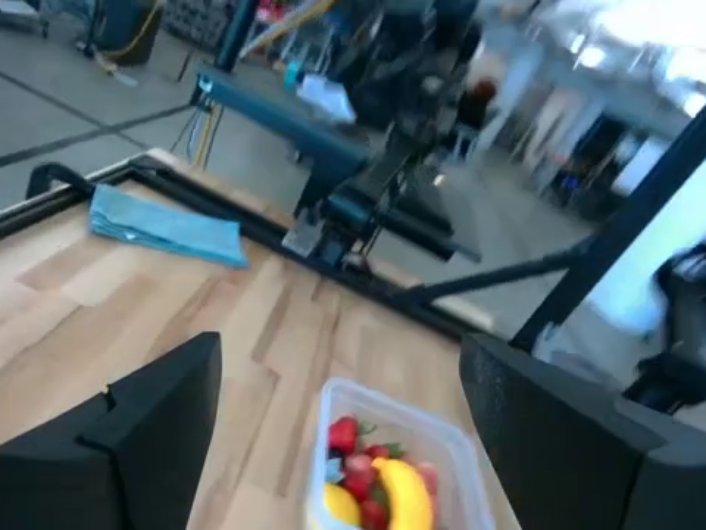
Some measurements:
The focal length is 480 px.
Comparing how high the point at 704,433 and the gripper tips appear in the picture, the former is lower.
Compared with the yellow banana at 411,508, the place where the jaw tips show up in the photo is higher.
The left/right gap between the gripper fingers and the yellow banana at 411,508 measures 8.2 cm to the right.
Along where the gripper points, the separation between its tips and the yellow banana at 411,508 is 20.6 cm.
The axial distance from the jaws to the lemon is 20.7 cm.
